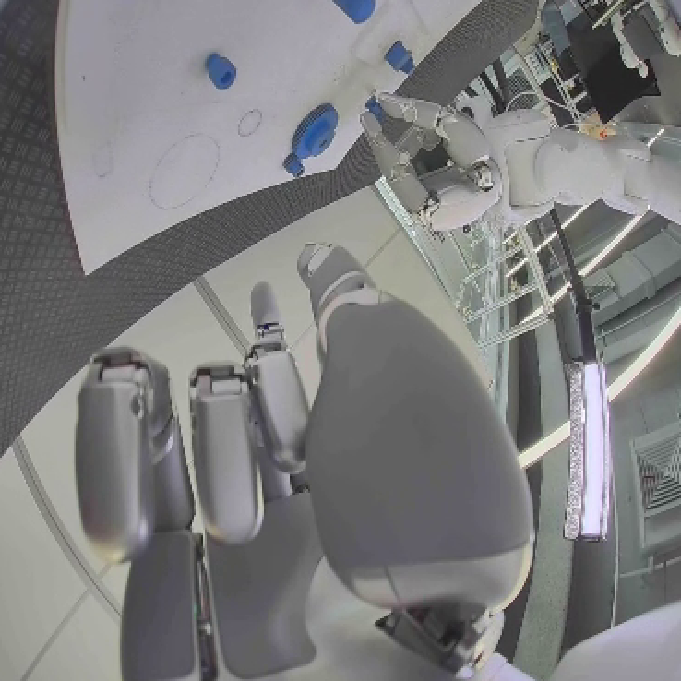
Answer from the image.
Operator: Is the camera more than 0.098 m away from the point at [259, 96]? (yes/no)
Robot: Yes
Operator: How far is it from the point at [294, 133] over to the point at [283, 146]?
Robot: 0.017 m
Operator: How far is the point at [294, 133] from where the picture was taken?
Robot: 0.232 m
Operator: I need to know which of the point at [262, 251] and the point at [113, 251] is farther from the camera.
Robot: The point at [262, 251]
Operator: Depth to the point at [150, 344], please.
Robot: 0.836 m
